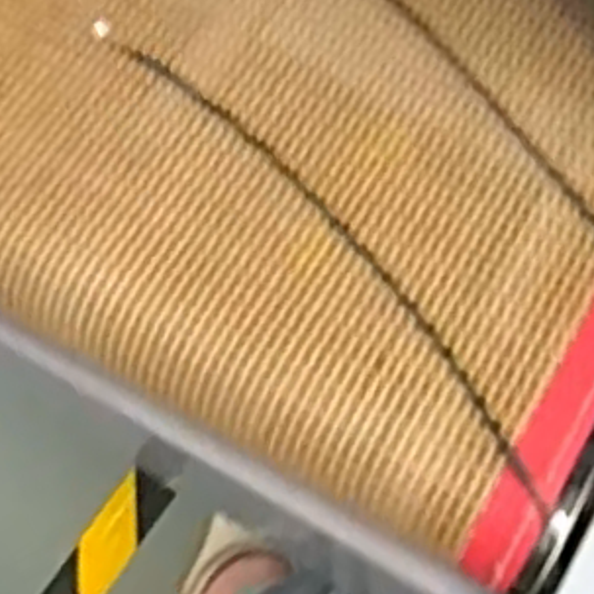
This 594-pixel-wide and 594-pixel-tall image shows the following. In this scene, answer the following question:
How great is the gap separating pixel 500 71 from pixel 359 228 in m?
0.098

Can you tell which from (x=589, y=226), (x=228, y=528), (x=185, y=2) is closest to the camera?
(x=589, y=226)

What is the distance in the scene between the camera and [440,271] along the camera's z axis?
473mm

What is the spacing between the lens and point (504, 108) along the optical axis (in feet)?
1.656

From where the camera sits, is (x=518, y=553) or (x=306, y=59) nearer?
(x=518, y=553)

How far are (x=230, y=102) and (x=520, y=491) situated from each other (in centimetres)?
19.9

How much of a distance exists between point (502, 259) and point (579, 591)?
0.429 feet

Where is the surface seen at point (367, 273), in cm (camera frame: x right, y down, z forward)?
(2.8, -0.9, 47.4)

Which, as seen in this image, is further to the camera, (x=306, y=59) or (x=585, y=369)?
(x=306, y=59)

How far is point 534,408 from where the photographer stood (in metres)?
0.443

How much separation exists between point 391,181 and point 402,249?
0.032 meters

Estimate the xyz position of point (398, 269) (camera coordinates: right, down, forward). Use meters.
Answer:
(0.040, -0.011, 0.474)

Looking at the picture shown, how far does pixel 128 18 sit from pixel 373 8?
4.15 inches

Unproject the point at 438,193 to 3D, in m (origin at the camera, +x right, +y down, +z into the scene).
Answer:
(0.057, -0.042, 0.489)

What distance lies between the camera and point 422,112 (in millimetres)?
504

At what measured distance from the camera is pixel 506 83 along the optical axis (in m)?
0.511

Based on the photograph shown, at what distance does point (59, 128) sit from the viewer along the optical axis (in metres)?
0.503

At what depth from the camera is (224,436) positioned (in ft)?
1.576

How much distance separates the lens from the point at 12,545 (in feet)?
3.554

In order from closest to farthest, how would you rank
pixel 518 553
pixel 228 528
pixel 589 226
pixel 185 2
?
pixel 518 553
pixel 589 226
pixel 185 2
pixel 228 528

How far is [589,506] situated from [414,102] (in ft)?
0.598

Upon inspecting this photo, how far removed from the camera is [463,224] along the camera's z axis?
0.483m

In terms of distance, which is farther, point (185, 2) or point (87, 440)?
point (87, 440)
